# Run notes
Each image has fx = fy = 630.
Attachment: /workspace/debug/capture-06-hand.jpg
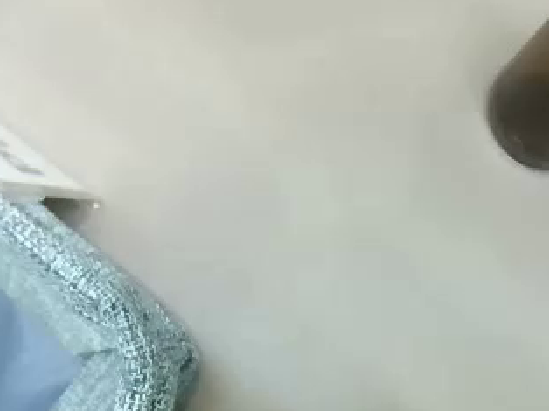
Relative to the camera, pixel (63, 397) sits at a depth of 22.1 cm.
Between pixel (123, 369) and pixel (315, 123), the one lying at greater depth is pixel (315, 123).
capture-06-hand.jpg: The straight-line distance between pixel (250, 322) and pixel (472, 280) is 9.7 cm.
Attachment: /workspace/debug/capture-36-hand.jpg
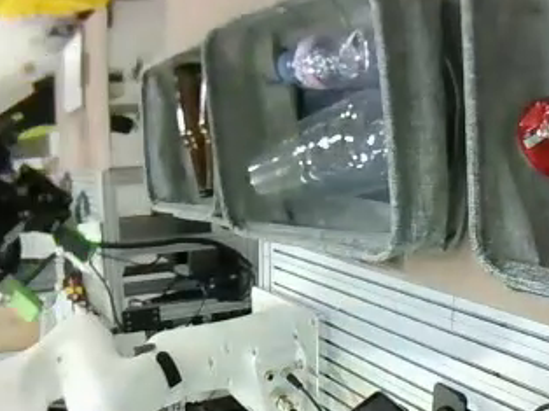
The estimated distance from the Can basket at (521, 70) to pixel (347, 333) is 61.3 cm.
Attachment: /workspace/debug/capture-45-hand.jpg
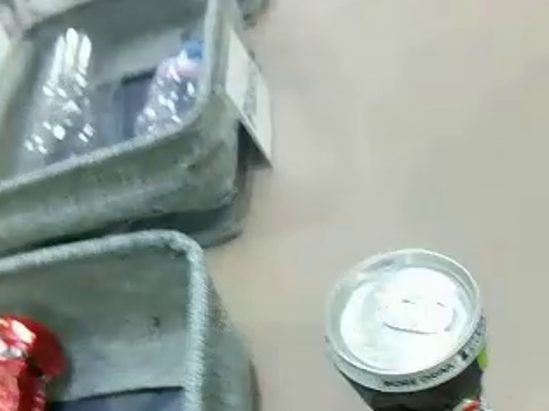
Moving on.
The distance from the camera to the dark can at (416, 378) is 19.4 cm.
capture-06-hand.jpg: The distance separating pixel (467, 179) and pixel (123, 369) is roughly 18.3 cm.
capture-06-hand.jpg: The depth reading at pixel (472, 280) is 26.2 cm.
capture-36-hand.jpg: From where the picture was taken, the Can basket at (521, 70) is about 38.1 cm away.
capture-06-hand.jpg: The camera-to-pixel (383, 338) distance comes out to 25.3 cm.
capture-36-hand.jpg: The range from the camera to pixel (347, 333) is 92.4 cm.
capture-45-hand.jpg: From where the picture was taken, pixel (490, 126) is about 49.2 cm away.
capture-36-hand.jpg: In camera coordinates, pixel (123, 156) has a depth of 267.0 cm.
